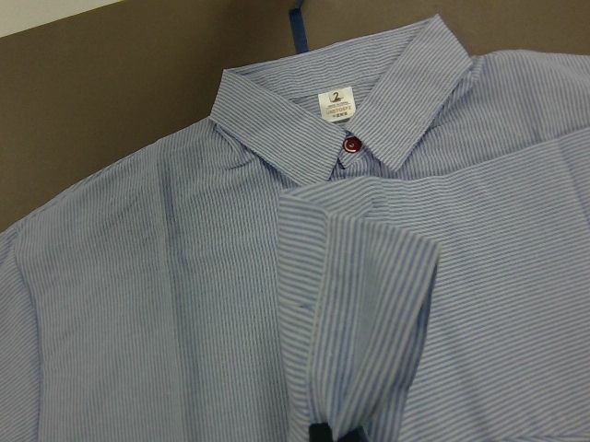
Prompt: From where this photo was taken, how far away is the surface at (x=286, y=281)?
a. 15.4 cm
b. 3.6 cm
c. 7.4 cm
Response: a

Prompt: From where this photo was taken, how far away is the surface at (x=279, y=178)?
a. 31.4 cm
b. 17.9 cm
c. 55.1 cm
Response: a

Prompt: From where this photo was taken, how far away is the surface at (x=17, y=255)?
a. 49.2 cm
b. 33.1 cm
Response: b

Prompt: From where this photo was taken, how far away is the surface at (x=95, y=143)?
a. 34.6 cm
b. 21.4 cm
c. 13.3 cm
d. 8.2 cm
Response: a

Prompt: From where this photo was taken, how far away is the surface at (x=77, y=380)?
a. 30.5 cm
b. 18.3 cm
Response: a

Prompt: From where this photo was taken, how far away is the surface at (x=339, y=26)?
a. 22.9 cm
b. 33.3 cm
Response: b

